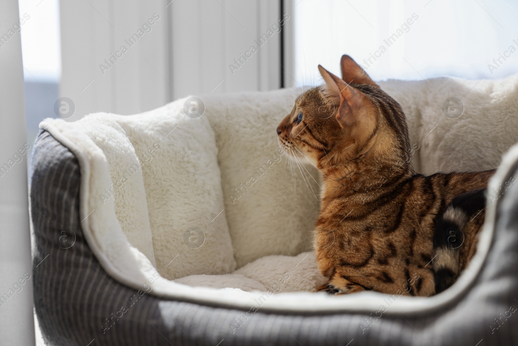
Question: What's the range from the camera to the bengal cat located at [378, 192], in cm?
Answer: 46.7

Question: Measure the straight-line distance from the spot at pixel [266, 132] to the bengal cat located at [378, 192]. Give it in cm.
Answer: 19.9

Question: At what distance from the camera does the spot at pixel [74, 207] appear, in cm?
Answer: 40.2

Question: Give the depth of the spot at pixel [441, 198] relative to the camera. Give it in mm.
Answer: 443

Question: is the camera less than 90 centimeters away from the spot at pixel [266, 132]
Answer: Yes.

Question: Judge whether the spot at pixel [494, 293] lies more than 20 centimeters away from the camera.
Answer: Yes.

